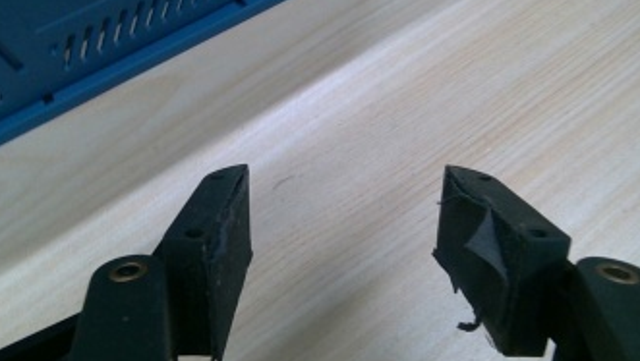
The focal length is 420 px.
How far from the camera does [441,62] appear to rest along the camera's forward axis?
0.171 metres

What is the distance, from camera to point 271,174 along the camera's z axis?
0.488 ft

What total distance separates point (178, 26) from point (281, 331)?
11.9 centimetres

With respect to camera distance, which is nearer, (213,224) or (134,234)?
(213,224)

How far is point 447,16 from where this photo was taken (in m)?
0.180

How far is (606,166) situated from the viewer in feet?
0.521

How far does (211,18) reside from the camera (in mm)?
166

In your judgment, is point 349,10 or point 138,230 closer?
point 138,230

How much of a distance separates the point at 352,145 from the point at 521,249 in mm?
88

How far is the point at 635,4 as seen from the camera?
0.190 meters

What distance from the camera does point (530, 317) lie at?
7.6cm

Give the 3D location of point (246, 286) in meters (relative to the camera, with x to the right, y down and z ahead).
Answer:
(-0.024, 0.034, 0.134)

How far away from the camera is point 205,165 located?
14.9cm

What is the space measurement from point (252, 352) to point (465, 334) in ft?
0.219

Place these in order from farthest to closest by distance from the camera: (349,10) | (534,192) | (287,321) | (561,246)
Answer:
(349,10) → (534,192) → (287,321) → (561,246)

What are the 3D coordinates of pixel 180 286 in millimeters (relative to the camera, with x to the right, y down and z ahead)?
(-24, 19, 73)

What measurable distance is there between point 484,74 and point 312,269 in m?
0.105

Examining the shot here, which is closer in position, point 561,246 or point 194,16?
point 561,246

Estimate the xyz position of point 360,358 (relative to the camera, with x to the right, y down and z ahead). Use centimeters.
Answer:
(1.2, 5.4, 12.9)

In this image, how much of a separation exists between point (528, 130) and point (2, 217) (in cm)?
19.1

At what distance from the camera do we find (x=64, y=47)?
137 millimetres

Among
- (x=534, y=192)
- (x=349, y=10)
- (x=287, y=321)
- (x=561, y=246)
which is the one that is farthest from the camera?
(x=349, y=10)

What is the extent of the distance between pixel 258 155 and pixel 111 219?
5.4 cm
